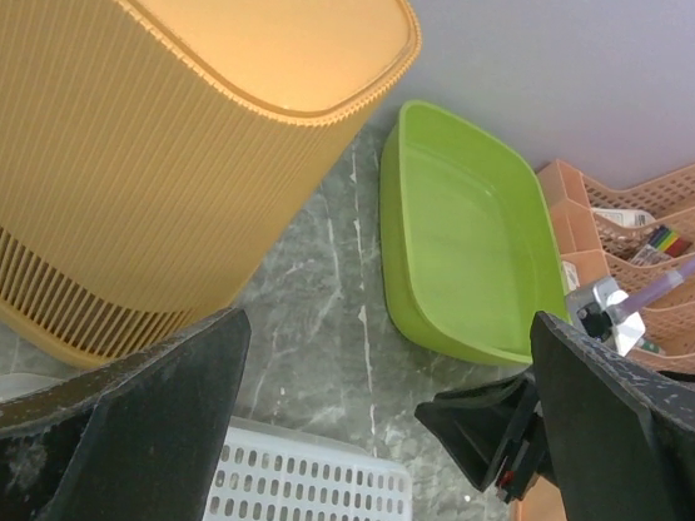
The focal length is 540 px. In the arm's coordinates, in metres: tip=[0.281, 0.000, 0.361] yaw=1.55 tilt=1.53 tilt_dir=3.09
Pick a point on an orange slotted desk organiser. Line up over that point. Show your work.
Orange slotted desk organiser: pixel (158, 82)
Where the gripper would land: (100, 514)
Gap right in the image ~ -0.075 m, after correcting for the viewing angle (in raw pixels, the point is right of the landing spot)
Gap up in the image ~ 0.118 m
Image right, in the arm's axes = (cos(yaw), sin(yaw)) = (cos(1.55), sin(1.55)) = (0.021, 1.000)
Image up, in the arm's axes = (-sin(yaw), cos(yaw)) = (-1.000, 0.021)
Move = gap right * image right + gap up * image up = -0.075 * (0.021, 1.000) + 0.118 * (-1.000, 0.021) = (-0.120, -0.073) m
Goal = tip + move = (0.281, 0.000) + (-0.120, -0.073) = (0.161, -0.073) m
Distance to move = sqrt((-0.120)**2 + (-0.073)**2) = 0.140 m
Lined up already (within 0.02 m)? 0.140 >= 0.02, so no
